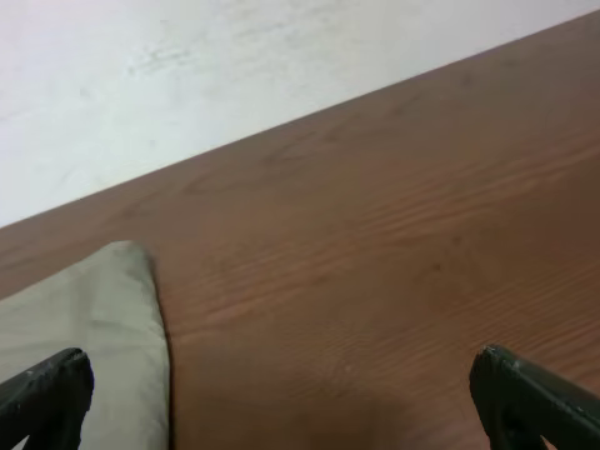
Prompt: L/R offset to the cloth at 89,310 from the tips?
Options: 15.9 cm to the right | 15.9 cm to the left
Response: 15.9 cm to the left

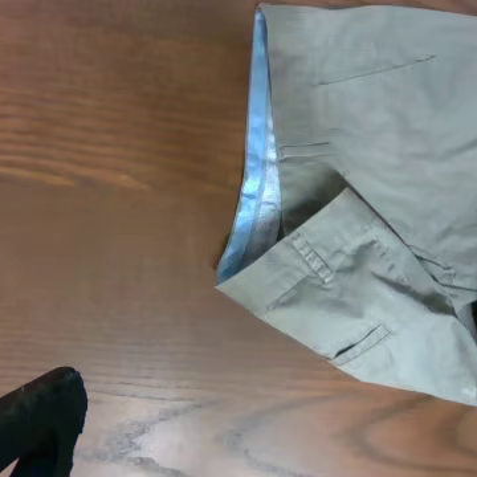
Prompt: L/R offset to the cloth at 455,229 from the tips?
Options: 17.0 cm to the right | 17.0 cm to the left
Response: 17.0 cm to the right

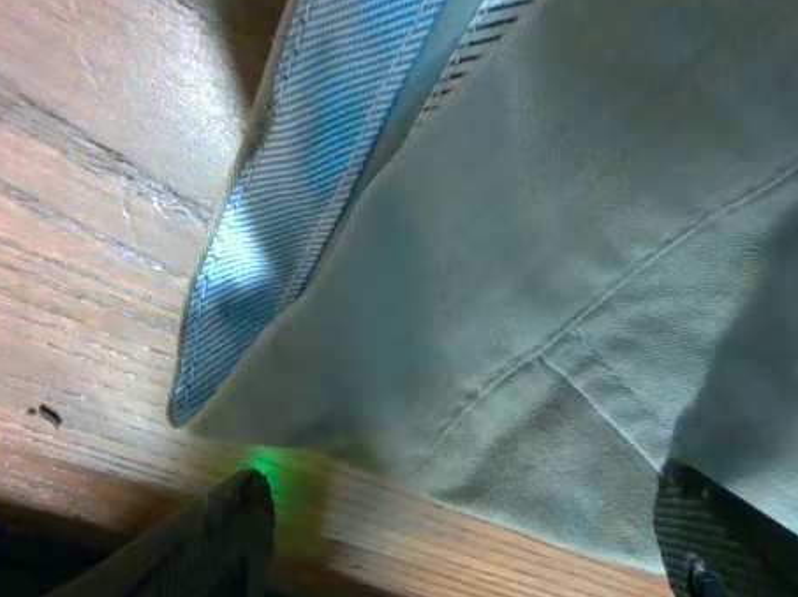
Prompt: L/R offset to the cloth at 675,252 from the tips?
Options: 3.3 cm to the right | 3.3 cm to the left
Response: 3.3 cm to the right

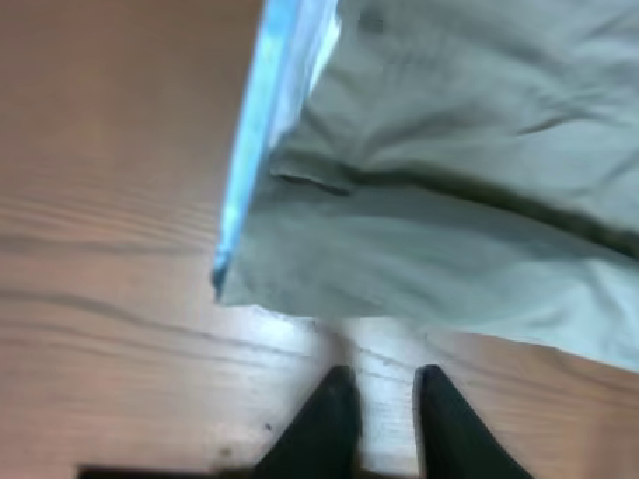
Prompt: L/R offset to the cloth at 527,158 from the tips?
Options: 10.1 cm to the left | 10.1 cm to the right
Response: 10.1 cm to the right

